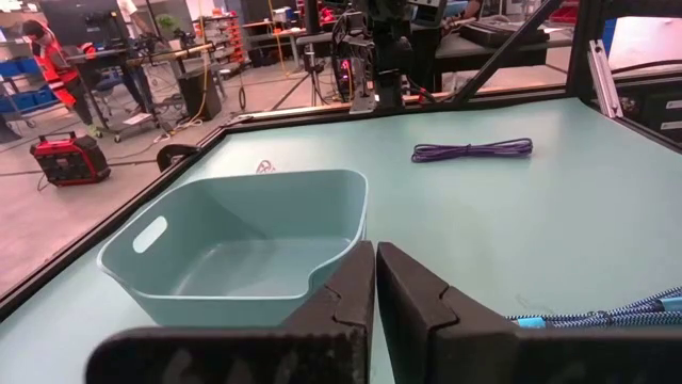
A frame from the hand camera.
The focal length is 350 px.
farther from camera: pixel 197,168 or pixel 131,146? -> Pixel 131,146
Not the pixel distance, the real one: how far is pixel 432,182 from pixel 50,306? -> 48.6 centimeters
Depth reading at pixel 210,185? -> 39.3 centimeters
Of pixel 492,288 and pixel 165,60, is the latter farther from the camera? Answer yes or no. -> Yes
Please report the distance between the lens and pixel 432,182. -> 49.8 centimeters
